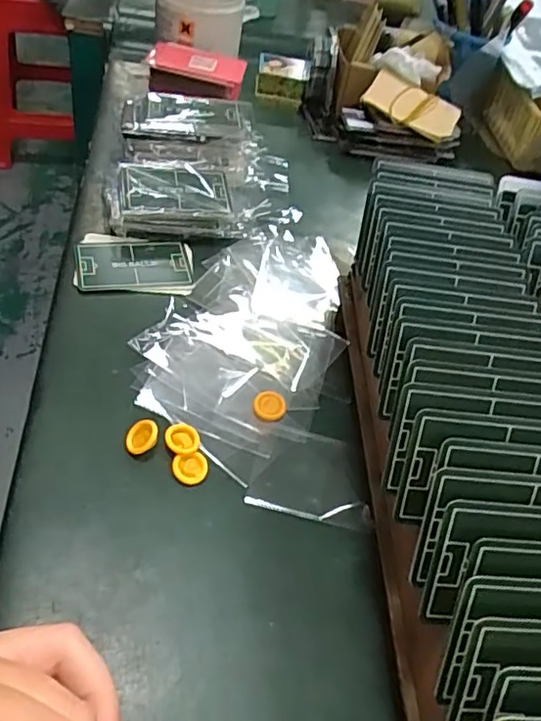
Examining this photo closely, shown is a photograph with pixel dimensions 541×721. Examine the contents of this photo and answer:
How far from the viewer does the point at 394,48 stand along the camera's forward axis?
61.4cm

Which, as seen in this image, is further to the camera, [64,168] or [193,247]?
[64,168]

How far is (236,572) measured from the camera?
0.301 m

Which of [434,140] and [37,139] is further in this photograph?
[37,139]

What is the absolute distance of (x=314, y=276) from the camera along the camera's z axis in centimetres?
47.9

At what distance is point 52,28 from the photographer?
162.0 cm

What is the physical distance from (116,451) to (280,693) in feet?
0.491

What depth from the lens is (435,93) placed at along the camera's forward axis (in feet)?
2.118

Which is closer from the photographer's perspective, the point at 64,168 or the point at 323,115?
the point at 323,115

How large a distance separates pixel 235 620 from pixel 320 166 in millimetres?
463

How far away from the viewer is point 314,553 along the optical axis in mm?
317

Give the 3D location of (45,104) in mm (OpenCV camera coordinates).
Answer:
(-883, -1004, 2264)

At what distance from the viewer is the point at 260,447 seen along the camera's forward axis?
0.355 m

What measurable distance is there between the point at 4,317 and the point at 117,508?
4.056 feet

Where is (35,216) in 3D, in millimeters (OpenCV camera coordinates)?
(-695, -425, 1710)

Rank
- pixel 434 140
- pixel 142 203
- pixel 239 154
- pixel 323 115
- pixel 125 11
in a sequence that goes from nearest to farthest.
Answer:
pixel 142 203, pixel 239 154, pixel 434 140, pixel 323 115, pixel 125 11

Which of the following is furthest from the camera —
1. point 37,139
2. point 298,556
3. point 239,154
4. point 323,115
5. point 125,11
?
point 37,139

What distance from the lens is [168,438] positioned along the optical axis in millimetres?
339

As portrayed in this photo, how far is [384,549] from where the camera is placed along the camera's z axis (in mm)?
311

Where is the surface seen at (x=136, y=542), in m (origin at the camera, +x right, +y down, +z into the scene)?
(-0.070, 0.094, 0.302)

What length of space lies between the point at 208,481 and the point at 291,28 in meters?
0.693

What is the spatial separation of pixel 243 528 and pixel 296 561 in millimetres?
33

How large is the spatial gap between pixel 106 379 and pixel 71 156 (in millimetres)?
1760
